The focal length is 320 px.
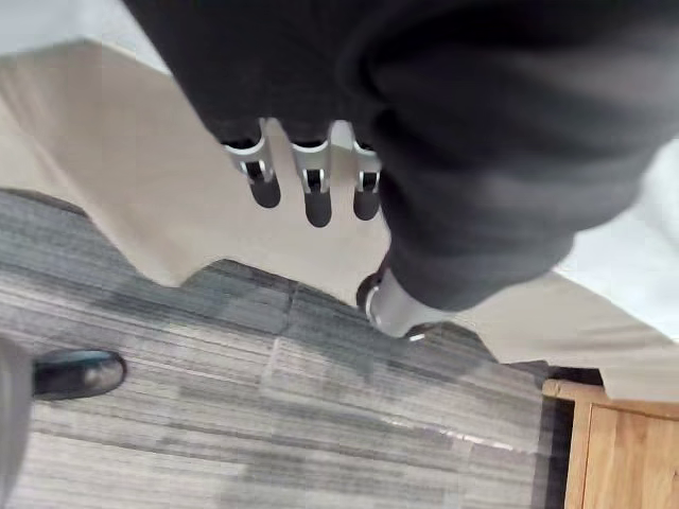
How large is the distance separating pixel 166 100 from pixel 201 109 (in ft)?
0.181

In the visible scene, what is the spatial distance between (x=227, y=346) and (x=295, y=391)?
135 mm

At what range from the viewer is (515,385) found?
27.70 inches

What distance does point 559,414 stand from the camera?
2.411 ft

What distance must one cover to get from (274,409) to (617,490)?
616 mm

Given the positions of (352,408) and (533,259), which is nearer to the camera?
(533,259)

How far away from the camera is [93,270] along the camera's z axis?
45.8cm

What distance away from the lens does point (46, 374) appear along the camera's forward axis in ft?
1.377

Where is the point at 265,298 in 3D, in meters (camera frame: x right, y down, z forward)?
(-0.137, 0.057, 0.533)

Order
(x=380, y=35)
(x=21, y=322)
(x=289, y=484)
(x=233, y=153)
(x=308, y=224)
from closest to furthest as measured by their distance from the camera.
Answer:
(x=380, y=35)
(x=233, y=153)
(x=308, y=224)
(x=21, y=322)
(x=289, y=484)

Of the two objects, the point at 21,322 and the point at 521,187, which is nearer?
the point at 521,187

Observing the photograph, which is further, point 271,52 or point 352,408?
point 352,408

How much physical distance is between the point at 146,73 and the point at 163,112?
0.016 metres

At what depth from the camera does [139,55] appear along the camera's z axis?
0.329 feet

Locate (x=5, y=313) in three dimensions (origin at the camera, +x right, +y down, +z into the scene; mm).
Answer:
(-450, 65, 417)

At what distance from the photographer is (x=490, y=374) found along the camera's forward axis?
0.685 m

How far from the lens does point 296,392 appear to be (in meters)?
0.535

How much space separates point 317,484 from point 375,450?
11.2cm

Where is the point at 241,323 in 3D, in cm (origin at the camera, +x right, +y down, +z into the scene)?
(-17.1, 9.6, 51.6)

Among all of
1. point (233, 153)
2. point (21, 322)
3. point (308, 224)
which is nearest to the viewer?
point (233, 153)

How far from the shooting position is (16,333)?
0.418 m

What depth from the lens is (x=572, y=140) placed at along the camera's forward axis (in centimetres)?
4.2

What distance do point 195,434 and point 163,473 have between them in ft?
0.205
